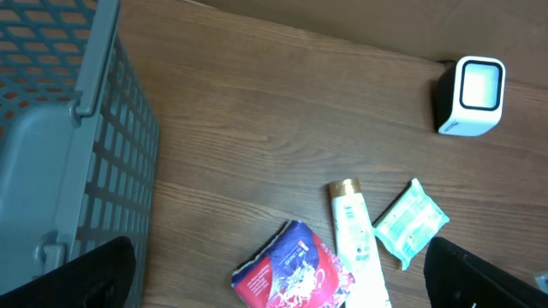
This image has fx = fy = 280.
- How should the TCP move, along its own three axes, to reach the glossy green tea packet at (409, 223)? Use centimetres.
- 22 cm to the right; 23 cm down; 28 cm forward
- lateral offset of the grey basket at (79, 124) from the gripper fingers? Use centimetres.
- 14 cm to the left
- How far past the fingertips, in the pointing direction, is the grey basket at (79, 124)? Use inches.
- 5 in
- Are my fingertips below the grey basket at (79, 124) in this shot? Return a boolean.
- True
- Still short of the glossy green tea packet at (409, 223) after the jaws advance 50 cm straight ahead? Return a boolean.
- False
